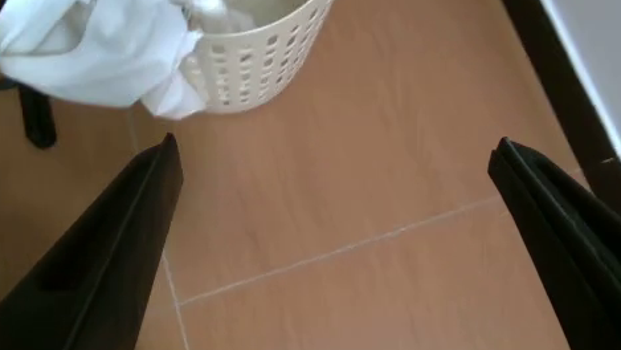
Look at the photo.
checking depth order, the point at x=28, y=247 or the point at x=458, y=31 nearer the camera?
the point at x=28, y=247
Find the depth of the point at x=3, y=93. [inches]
29.7 inches
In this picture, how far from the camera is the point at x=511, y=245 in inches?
31.5 inches
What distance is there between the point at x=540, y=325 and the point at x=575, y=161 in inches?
13.4 inches
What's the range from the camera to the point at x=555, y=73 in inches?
35.2 inches
